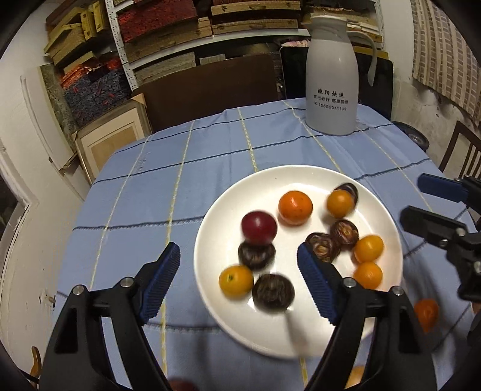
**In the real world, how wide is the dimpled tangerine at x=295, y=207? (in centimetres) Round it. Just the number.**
5

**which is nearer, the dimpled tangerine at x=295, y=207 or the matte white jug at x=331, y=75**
dimpled tangerine

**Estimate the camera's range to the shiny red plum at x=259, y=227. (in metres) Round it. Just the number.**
0.18

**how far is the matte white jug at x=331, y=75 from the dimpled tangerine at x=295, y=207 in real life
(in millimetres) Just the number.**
313

